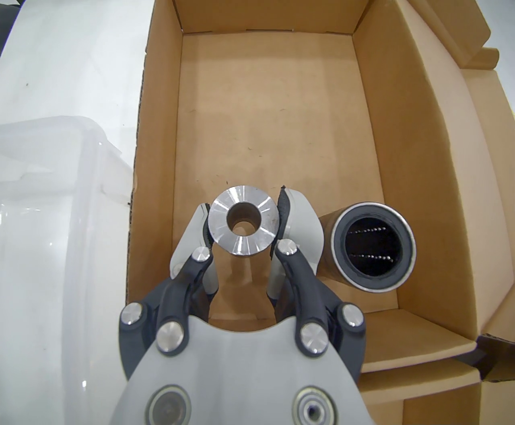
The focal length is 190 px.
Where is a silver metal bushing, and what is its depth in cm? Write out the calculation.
Position in the image: (263, 220)
Edges: (224, 249), (263, 191)
Size in the image = sqrt((263 - 224)^2 + (249 - 191)^2) = 70 px
True size ≈ 3.9 cm
Distance from the camera = focal length * true size / size in the image = 190 * 3.9 / 70 = 10.6 cm
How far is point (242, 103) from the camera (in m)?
0.200
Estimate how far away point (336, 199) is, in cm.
18.5
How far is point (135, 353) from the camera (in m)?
0.059
